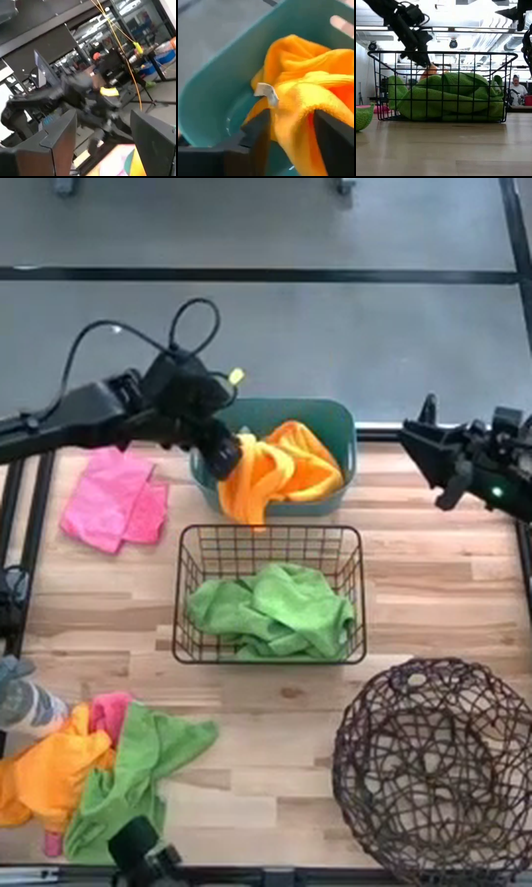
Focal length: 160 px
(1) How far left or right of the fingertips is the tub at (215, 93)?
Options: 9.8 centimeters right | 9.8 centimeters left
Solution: 9.8 centimeters left
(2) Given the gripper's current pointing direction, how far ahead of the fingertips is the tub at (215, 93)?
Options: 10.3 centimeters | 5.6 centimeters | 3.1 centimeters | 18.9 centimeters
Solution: 10.3 centimeters
